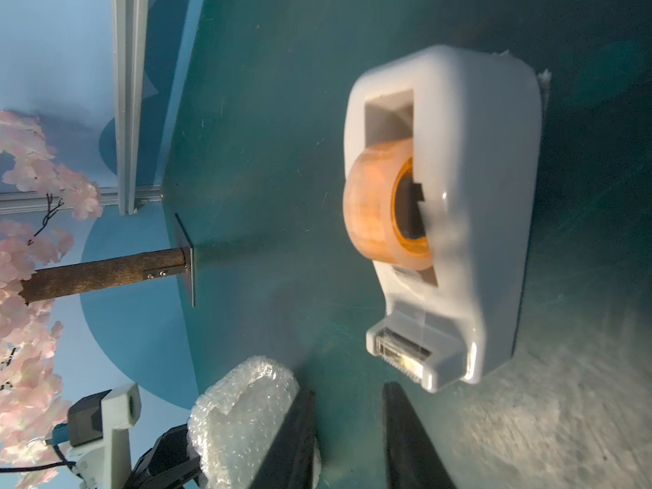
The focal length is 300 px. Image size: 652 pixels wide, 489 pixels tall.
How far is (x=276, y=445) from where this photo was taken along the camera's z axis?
7.1 cm

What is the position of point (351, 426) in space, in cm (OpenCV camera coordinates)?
(2.0, 12.6, 22.6)

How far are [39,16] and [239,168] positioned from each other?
0.338 metres

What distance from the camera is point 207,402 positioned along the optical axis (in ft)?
0.849

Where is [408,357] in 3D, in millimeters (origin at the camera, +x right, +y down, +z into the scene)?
(33, 41, 117)

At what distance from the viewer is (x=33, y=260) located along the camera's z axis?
1.842 feet

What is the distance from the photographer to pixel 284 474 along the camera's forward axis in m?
0.064

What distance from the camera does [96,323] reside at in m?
0.791

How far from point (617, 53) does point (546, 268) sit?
0.067 meters

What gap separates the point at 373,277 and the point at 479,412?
0.084 metres

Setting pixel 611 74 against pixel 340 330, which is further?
pixel 340 330

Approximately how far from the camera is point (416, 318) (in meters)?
0.125

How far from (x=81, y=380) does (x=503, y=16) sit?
99.7cm

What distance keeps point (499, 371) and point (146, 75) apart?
2.022 feet

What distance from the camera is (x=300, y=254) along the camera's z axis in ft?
0.826

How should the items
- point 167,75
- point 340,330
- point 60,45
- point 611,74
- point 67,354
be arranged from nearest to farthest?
point 611,74, point 340,330, point 60,45, point 167,75, point 67,354

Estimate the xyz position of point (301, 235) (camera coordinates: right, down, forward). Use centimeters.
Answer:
(-1.9, -0.7, 24.6)

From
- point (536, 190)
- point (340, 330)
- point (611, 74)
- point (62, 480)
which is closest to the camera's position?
point (611, 74)

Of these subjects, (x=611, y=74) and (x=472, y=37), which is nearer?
(x=611, y=74)

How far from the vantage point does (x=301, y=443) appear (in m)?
0.072

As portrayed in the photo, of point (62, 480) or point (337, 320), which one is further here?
point (62, 480)

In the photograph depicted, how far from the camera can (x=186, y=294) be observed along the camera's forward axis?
74.5 cm
